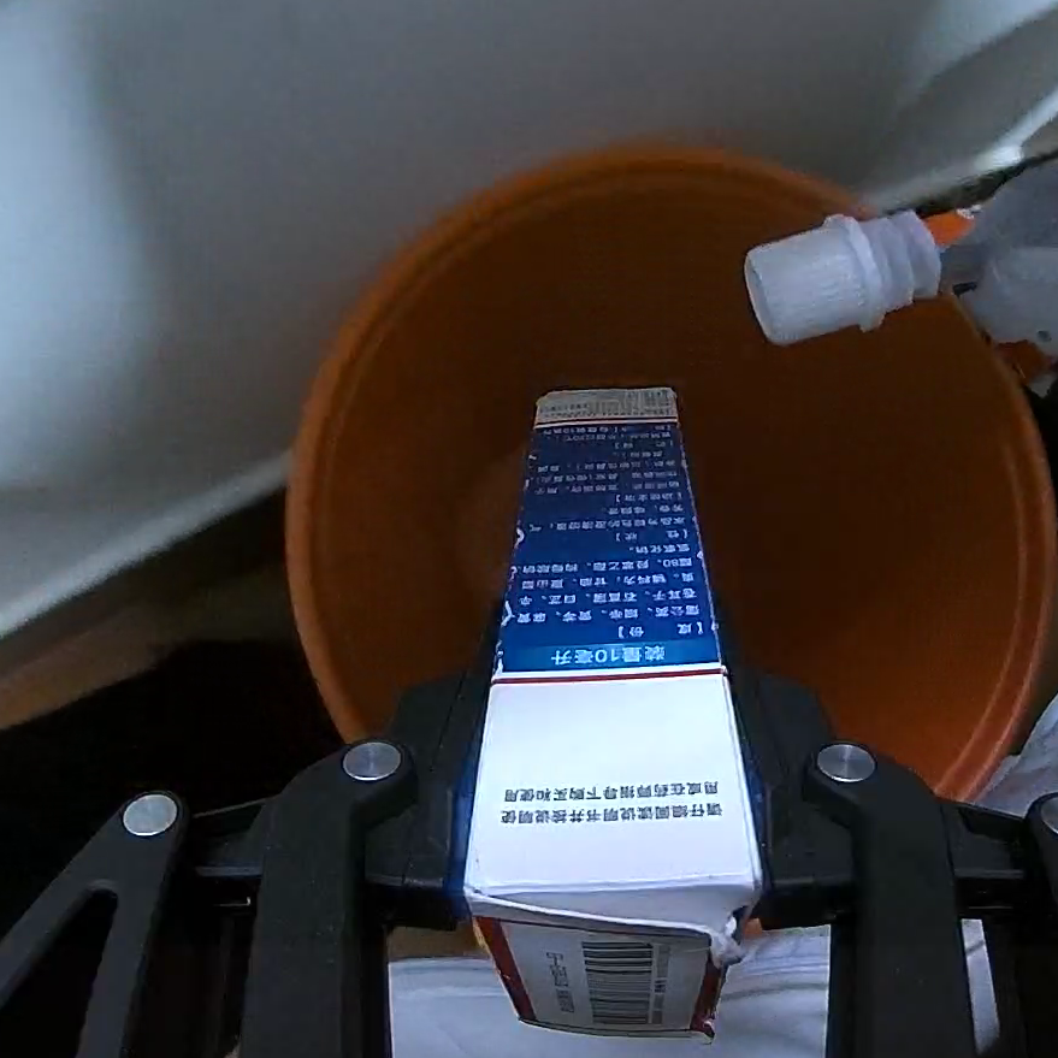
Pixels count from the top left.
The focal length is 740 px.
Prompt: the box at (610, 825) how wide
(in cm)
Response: I'd put it at 3 cm.

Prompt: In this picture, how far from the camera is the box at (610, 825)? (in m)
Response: 0.07 m from the camera.

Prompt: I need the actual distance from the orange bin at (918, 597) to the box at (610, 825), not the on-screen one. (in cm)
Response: I'd say 20 cm.

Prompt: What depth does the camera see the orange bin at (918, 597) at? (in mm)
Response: It's roughly 242 mm from the lens.

